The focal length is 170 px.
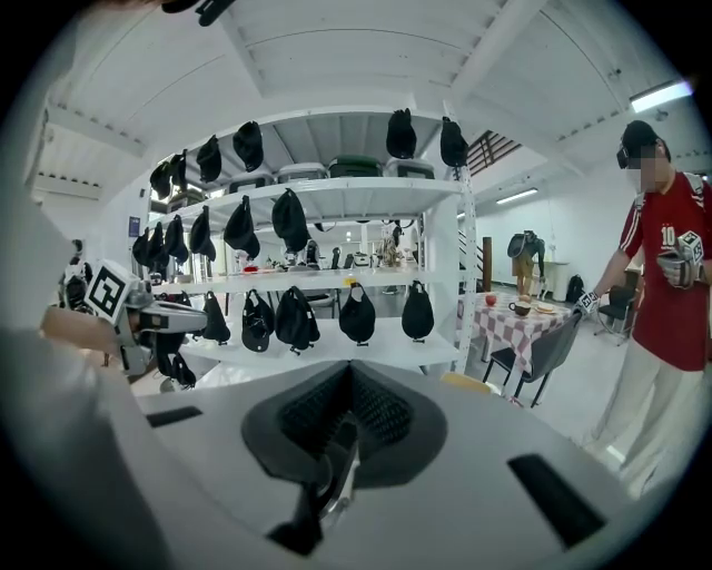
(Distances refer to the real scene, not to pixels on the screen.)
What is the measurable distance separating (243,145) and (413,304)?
3.464 feet

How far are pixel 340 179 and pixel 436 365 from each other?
153.6cm

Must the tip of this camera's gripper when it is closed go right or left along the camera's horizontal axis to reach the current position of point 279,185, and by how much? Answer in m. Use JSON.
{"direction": "left", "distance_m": 0.319}

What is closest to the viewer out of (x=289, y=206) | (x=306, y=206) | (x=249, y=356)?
(x=289, y=206)

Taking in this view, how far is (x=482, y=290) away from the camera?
3330 mm

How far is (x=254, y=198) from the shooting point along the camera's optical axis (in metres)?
0.653

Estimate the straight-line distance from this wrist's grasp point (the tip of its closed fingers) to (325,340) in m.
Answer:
0.918

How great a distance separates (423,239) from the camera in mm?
1266

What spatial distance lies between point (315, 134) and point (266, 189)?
50.4 cm

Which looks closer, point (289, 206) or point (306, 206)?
point (289, 206)

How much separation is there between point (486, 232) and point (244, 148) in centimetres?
537.5

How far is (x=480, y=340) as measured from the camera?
1612 millimetres

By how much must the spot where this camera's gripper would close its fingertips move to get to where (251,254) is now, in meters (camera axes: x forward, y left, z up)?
(0.549, 0.433, 0.163)

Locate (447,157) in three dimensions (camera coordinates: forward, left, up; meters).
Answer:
(0.640, -0.453, 0.590)

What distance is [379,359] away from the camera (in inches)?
30.19

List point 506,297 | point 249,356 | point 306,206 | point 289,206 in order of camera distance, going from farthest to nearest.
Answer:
point 506,297, point 306,206, point 249,356, point 289,206

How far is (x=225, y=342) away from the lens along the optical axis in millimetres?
723

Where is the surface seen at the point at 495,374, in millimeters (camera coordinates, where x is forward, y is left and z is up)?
(1213, -1381, -924)

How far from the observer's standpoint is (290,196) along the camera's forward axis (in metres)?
0.626

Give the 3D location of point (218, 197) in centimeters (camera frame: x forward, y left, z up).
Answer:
(63.8, 66.0, 40.2)

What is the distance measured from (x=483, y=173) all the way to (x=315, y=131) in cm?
414.4

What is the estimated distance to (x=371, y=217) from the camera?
4.104ft

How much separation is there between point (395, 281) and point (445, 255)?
0.701 metres

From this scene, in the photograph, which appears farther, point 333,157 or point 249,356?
point 333,157

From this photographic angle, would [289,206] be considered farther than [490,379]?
No

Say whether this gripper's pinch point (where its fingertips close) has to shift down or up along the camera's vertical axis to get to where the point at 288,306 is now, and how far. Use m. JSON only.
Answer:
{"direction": "down", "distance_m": 0.058}

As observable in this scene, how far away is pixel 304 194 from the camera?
690mm
